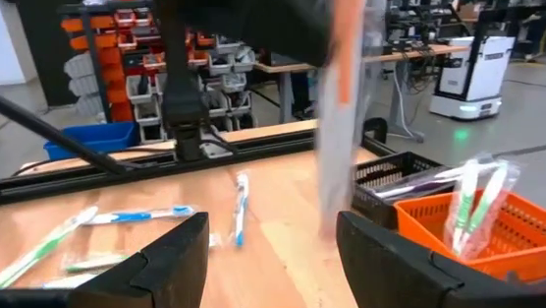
To face the orange accent @ (x=516, y=256) head-on, the arm should shift in its camera frame down.
Moving straight along its axis, the tool tip reaches the level of the toothbrush @ (x=182, y=211) after 335 millimetres.
Projected onto the approach axis, the distance from the fingertips to the orange accent @ (x=516, y=256) comes to 154 millimetres.
The lateral correction needed for the toothbrush @ (x=182, y=211) is to the left.
For alignment with the orange accent @ (x=516, y=256), the direction of travel is right.
